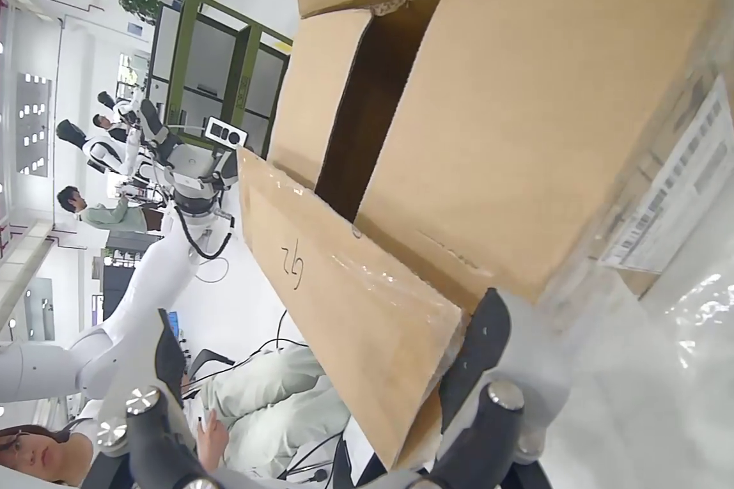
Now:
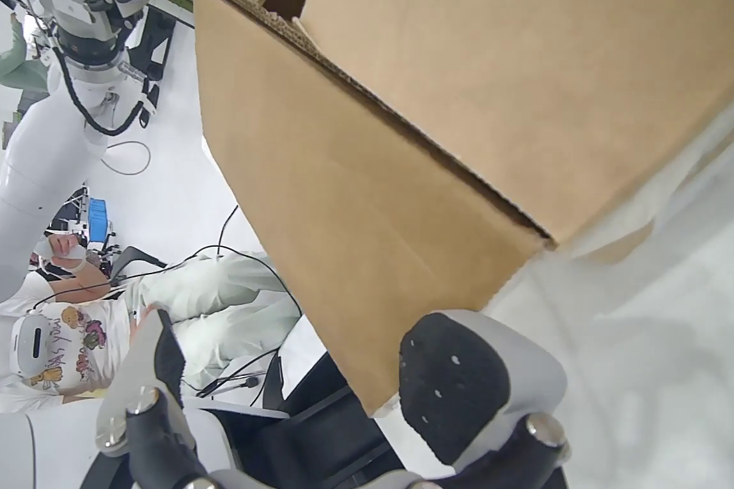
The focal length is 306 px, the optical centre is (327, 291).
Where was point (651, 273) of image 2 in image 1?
[616, 312]
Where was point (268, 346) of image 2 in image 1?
[332, 429]
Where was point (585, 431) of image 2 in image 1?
[607, 456]
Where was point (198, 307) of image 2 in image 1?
[265, 397]
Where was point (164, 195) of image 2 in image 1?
[228, 301]
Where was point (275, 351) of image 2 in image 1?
[339, 435]
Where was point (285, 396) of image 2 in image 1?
[353, 481]
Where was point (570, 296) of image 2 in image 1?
[561, 341]
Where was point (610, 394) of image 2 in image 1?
[617, 417]
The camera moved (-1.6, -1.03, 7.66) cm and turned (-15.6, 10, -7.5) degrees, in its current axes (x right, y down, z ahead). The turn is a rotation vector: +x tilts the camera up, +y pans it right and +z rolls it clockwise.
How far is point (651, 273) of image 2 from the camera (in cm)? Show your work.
Match in image 1: (616, 312)
Lens distortion: too large to triangulate
Depth by eye ≈ 15.6 cm
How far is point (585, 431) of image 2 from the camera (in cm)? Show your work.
Match in image 1: (607, 456)
Lens distortion: too large to triangulate
Depth by eye ≈ 18.0 cm
